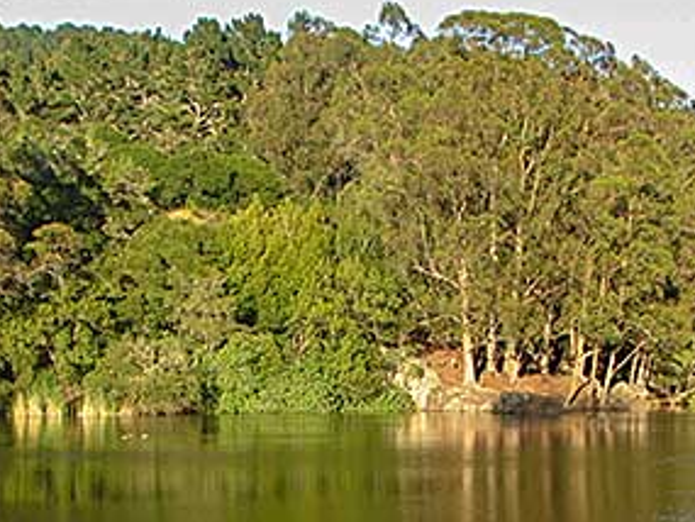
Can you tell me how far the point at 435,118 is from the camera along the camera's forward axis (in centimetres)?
6539

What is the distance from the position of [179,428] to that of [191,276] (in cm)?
1181

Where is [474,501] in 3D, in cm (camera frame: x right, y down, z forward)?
(225, 426, 2938)

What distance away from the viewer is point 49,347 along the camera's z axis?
2311 inches

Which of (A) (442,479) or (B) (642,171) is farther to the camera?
(B) (642,171)

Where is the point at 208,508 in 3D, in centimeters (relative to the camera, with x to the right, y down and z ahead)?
(-235, 418, 2789)

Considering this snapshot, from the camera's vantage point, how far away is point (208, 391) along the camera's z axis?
60.4 m

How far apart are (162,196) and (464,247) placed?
18.6 meters

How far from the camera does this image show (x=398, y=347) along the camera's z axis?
2667 inches

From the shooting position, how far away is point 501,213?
65.1m

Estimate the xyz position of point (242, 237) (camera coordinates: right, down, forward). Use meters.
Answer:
(-4.13, -0.91, 65.70)

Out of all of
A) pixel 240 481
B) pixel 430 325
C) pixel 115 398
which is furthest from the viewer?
pixel 430 325

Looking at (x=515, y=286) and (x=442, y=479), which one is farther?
(x=515, y=286)

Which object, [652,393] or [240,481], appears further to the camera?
[652,393]

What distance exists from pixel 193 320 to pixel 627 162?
1762 cm

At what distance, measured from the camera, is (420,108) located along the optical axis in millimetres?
67295

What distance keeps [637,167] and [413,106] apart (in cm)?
982

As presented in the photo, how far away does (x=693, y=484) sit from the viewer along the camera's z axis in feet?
106

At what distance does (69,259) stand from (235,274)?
6.59m

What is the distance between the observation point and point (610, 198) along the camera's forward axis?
6251 cm

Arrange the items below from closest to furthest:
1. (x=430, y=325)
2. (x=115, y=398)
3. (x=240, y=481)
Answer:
(x=240, y=481)
(x=115, y=398)
(x=430, y=325)

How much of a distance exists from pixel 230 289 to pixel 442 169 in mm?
9400

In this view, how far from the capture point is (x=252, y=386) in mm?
61566
